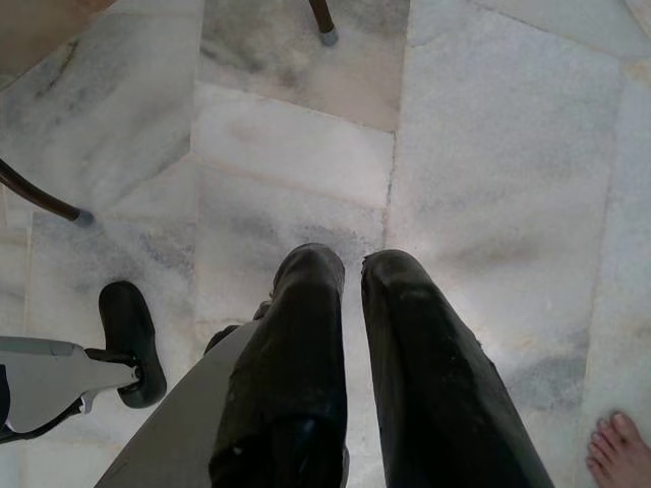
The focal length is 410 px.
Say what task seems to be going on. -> Unclear; gripper pointed at the floor
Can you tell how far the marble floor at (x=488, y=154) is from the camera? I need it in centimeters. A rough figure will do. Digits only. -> 62
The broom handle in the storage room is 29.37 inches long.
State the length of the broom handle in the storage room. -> 29.37 inches
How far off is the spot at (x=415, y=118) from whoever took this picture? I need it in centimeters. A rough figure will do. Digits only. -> 62
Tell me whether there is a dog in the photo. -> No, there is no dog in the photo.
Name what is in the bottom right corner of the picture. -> It is part of a bare human foot.
